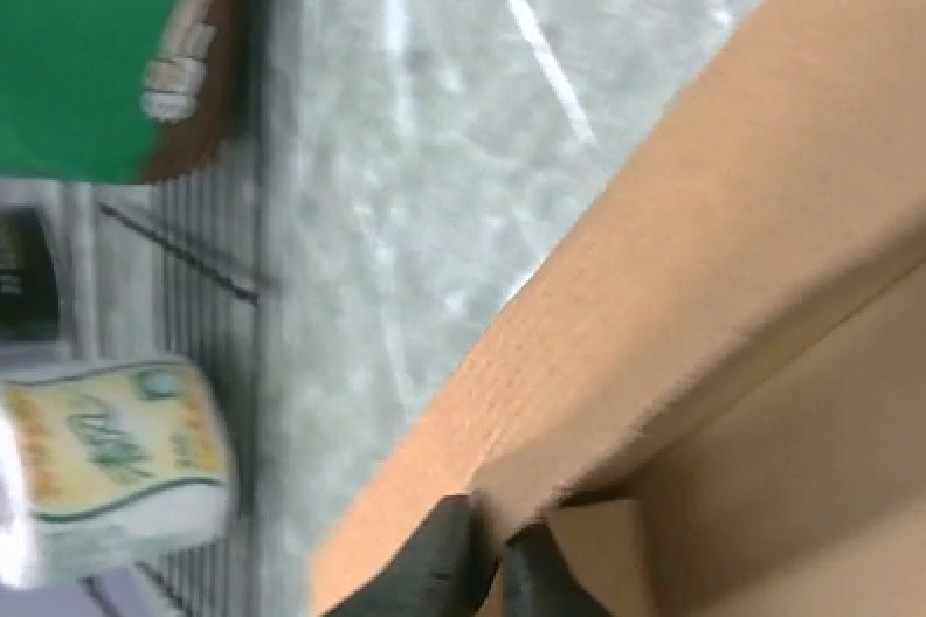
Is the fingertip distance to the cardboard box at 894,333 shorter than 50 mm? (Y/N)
N
